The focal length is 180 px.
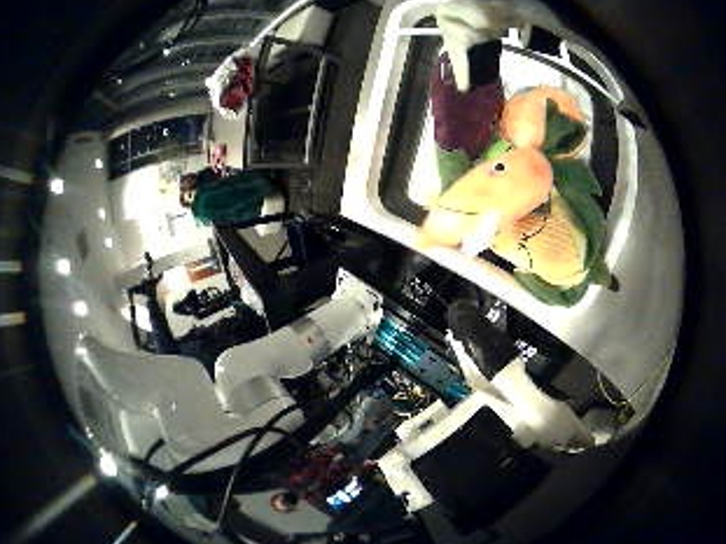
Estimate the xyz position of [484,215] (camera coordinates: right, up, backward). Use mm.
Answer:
(94, 43, -115)

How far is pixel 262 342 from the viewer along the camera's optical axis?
0.264 m

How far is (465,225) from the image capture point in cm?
13.1

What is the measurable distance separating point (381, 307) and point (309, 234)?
0.999 metres

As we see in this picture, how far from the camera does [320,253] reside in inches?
50.63

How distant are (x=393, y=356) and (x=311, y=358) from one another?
0.206 metres

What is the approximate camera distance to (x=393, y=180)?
25.8cm

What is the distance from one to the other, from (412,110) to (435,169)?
0.322ft

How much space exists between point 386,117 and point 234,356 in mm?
410

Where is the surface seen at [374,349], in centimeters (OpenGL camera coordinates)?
(3.1, -20.1, -43.8)

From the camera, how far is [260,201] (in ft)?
4.813

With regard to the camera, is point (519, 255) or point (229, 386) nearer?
point (519, 255)

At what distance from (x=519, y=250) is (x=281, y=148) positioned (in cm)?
210.8

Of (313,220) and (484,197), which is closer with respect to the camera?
(484,197)

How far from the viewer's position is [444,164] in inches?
7.10

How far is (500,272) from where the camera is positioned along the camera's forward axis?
0.168 m

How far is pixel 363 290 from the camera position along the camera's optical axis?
1.263ft

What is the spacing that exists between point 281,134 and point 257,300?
1.873m

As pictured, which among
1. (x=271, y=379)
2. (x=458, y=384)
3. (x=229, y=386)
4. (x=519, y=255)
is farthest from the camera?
(x=458, y=384)

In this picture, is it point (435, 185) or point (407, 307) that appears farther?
point (407, 307)

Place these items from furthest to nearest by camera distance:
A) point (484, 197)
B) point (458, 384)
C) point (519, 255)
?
point (458, 384) → point (519, 255) → point (484, 197)

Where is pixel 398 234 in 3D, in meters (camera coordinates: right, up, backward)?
(0.045, 0.048, -0.219)

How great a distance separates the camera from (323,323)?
0.329 m
